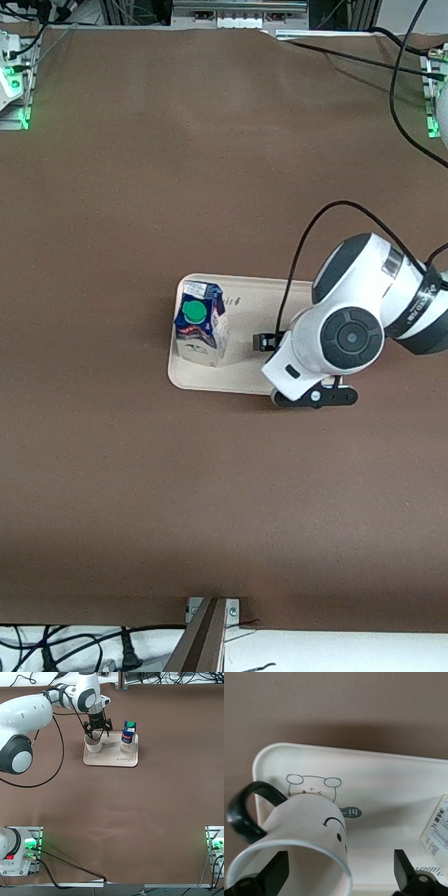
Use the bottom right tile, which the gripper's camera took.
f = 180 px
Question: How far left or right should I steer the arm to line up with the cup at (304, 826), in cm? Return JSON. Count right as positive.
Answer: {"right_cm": -3.0}

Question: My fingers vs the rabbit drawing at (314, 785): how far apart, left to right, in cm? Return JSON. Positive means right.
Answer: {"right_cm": -3.4}

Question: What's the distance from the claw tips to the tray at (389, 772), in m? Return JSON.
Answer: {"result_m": 0.101}

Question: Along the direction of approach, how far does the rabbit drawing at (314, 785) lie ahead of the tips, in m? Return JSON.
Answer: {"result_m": 0.045}

